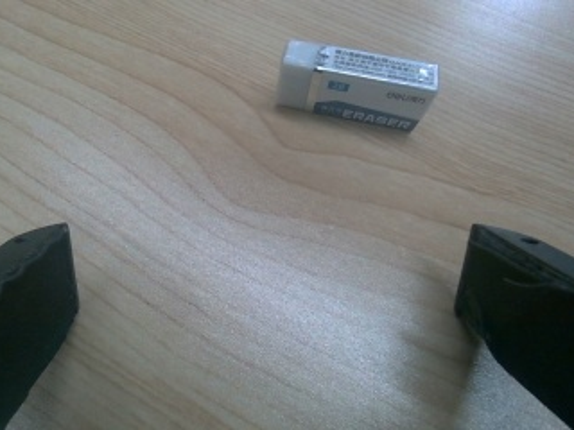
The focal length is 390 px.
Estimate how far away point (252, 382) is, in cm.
8.9
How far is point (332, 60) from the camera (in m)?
0.108
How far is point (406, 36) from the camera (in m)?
0.140
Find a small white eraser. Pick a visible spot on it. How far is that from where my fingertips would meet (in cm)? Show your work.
Where the fingertips would meet: pixel (261, 244), depth ≈ 11.2 cm
Small white eraser: pixel (359, 86), depth ≈ 10.9 cm
Ahead = object depth - fingertip depth = 10.9 - 11.2 = -0.3 cm
Right of the fingertips ≈ 2.7 cm
Down from the fingertips ≈ -4.5 cm
Straight-line distance = sqrt(ahead^2 + right^2 + down^2) = sqrt((-0.3)^2 + 2.7^2 + (-4.5)^2) = 5.3 cm
